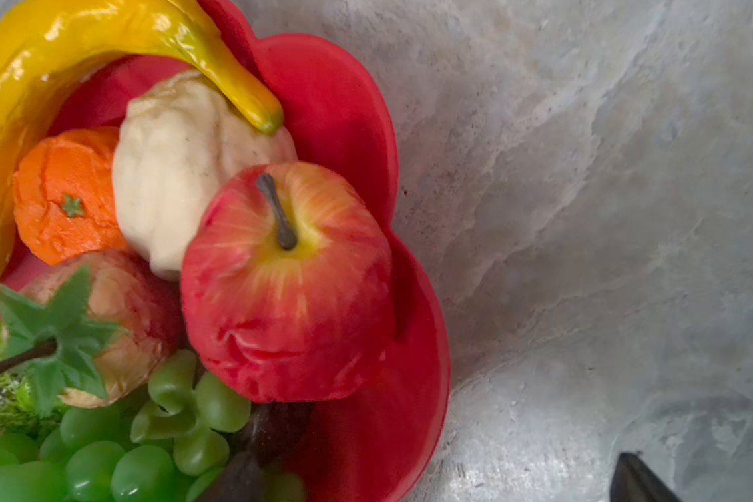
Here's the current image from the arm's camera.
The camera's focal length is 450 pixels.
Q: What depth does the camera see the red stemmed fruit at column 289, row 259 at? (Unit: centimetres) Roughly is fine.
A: 12 centimetres
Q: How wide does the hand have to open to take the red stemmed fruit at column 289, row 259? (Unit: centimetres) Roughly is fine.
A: 6 centimetres
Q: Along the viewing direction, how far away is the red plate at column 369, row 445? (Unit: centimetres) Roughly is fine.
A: 15 centimetres
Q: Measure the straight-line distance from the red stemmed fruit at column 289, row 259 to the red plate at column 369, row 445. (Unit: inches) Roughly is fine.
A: 3 inches
